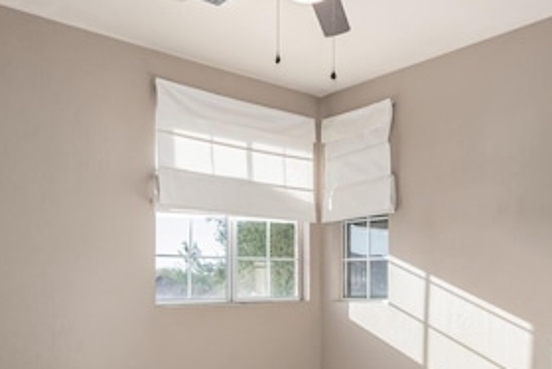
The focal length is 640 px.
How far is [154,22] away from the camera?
396cm

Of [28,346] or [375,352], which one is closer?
[28,346]

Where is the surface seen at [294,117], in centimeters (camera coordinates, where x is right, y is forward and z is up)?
(16, 496, 49)

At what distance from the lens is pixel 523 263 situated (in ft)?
11.7

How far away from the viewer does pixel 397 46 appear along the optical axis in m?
4.12

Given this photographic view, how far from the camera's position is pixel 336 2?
112 inches

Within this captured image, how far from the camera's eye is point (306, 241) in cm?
497

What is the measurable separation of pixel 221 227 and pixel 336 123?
119 cm

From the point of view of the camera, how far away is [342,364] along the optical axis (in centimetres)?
470

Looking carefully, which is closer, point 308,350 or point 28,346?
point 28,346

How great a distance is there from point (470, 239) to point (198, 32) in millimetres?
2072

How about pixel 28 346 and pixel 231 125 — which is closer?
pixel 28 346

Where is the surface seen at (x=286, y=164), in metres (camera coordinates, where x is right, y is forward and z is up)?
(0.10, 4.86, 0.13)

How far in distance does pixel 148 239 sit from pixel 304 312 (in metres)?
1.37

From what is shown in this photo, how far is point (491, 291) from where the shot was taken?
372 cm

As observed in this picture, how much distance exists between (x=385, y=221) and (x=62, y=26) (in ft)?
7.74

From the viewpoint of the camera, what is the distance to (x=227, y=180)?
4497mm

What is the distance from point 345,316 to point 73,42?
8.36 ft

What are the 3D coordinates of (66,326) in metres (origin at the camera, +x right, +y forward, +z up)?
(-1.20, 3.77, -0.83)

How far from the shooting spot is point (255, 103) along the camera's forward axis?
479 cm

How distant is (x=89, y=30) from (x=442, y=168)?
231 centimetres
